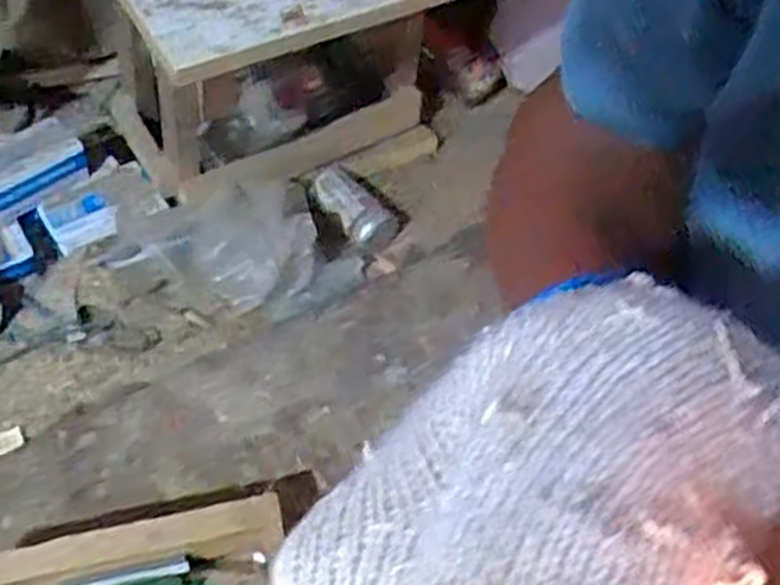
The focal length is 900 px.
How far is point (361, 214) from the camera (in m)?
0.978
